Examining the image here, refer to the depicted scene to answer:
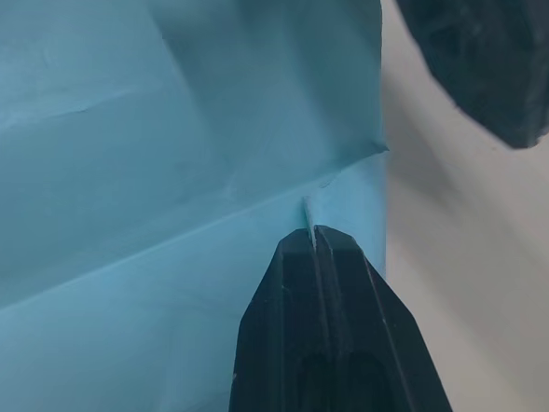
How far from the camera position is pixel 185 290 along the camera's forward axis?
9.5 cm

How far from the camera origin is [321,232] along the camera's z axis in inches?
3.34

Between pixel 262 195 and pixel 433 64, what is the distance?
58 mm

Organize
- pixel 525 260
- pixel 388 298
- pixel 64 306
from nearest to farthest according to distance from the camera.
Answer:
pixel 388 298 → pixel 64 306 → pixel 525 260

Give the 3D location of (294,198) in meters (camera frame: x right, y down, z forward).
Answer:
(0.006, -0.002, 0.112)

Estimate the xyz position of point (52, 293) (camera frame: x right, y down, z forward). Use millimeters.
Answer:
(-57, 23, 95)

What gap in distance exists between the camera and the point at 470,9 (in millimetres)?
73

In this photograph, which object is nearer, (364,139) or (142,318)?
(142,318)

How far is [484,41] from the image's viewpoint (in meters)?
0.075

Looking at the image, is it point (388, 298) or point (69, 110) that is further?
point (69, 110)

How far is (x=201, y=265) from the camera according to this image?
0.324ft

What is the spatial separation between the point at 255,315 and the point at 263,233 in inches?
1.56

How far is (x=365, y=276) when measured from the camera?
0.071 metres

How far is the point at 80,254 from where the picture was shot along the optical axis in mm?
99

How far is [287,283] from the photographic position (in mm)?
68

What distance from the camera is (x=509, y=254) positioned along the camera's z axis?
13.9 centimetres

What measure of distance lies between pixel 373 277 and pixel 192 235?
5.3 centimetres

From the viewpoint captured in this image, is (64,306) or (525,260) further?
(525,260)

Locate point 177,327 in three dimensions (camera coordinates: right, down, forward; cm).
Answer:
(-2.4, 3.0, 9.0)

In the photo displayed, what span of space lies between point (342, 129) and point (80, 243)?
0.288 ft

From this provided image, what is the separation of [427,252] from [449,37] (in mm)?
72

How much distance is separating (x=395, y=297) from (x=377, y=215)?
53mm

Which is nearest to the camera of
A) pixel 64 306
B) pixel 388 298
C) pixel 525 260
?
pixel 388 298
